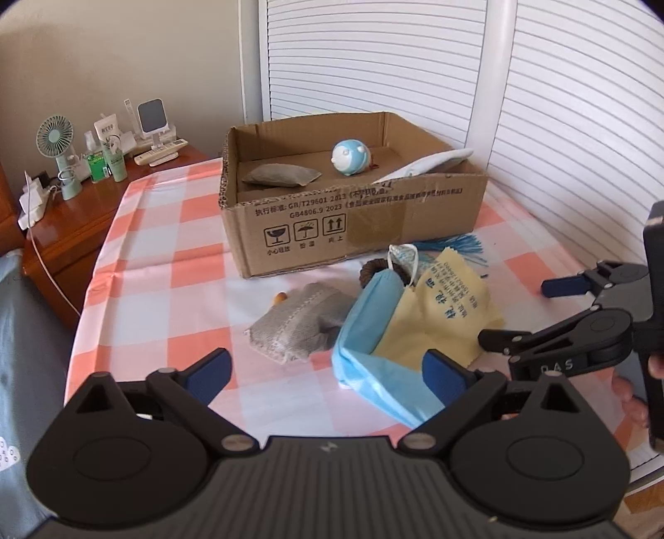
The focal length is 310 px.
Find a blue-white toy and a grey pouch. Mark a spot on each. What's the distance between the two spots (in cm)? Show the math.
Blue-white toy: pixel (351, 156), depth ≈ 35.6 cm
Grey pouch: pixel (280, 174), depth ≈ 34.4 cm
Gap in the image plane ≈ 8.8 cm
Depth gap = 35.6 − 34.4 = 1.2 cm
Distance = √(gap in the image plane² + depth gap²) = √(8.8² + 1.2²) = 8.9 cm
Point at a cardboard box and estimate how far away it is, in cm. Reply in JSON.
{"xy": [332, 215], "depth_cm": 24.9}
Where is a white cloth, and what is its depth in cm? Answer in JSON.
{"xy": [428, 166], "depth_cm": 25.1}
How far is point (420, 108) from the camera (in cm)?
54.2
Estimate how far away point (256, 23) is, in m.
0.73
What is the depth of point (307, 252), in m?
0.27
